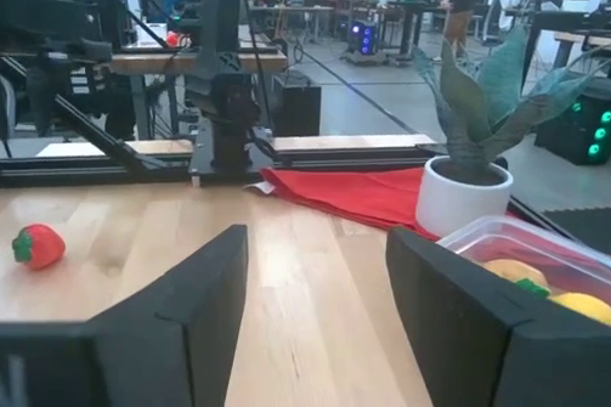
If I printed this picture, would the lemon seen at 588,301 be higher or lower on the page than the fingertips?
The lemon seen at 588,301 is lower in the picture.

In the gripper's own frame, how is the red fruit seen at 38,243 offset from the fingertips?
It's 253 millimeters left, 140 millimeters down and 252 millimeters forward.

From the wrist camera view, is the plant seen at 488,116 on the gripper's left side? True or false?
False.

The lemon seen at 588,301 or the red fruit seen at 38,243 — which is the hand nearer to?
The lemon is the closer one.

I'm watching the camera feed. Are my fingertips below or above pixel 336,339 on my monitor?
The fingertips appear above pixel 336,339 in the image.

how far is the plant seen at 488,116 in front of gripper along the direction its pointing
Close to 311 millimeters.

